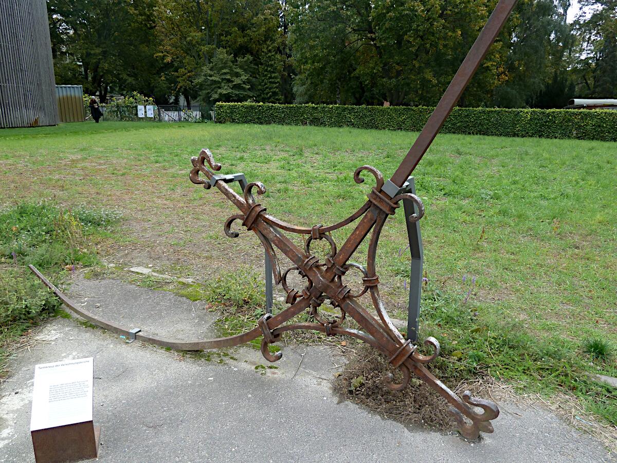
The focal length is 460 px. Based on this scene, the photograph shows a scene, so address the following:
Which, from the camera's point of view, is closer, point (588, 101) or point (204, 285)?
point (204, 285)

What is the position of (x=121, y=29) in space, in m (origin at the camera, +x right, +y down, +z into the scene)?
(-15.10, -16.30, 37.06)

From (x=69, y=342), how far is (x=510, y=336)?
2728 millimetres

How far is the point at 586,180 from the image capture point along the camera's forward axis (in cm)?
825

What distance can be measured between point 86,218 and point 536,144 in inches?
557

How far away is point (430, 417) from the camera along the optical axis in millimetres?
2164

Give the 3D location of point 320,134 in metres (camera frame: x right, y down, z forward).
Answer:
(0.44, -3.74, 17.67)

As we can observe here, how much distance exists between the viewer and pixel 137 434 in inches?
82.8

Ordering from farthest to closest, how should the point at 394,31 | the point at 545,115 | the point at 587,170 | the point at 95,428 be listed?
the point at 394,31
the point at 545,115
the point at 587,170
the point at 95,428

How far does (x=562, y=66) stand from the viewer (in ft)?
115

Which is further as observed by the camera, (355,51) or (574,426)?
(355,51)

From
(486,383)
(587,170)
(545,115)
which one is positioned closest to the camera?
(486,383)

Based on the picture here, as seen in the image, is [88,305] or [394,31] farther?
[394,31]

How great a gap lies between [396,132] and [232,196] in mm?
18133

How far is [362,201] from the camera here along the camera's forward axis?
21.7 feet

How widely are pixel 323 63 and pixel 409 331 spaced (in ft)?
86.4

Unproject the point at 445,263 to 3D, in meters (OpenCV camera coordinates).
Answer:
(1.28, 0.30, 4.31)

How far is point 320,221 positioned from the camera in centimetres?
567

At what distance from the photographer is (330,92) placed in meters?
29.9

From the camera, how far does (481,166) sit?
1006 centimetres

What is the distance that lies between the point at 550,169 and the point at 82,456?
1003 cm

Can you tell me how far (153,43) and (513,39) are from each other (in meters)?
28.4

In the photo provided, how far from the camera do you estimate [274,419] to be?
2219 mm
